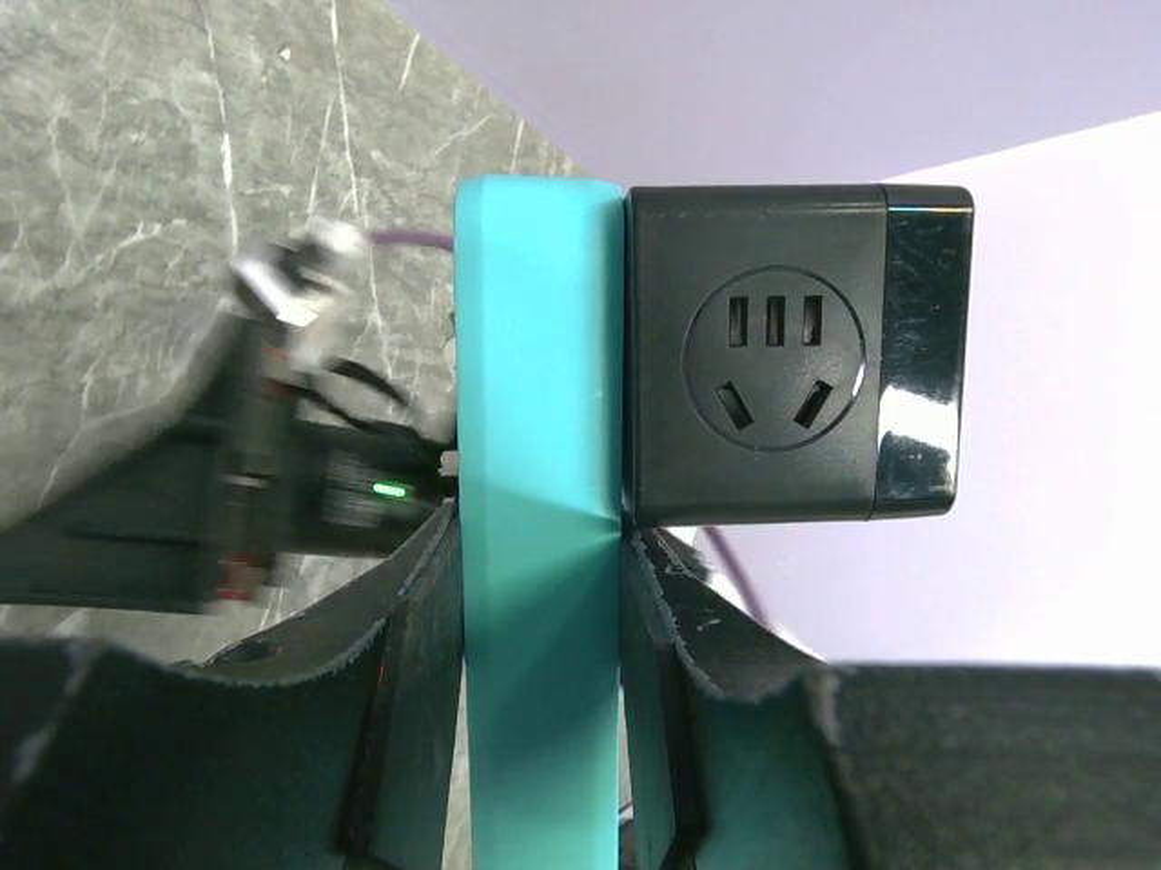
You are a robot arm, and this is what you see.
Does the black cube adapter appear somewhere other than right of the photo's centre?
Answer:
No.
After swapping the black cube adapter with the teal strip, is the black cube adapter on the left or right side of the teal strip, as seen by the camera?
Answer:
Left.
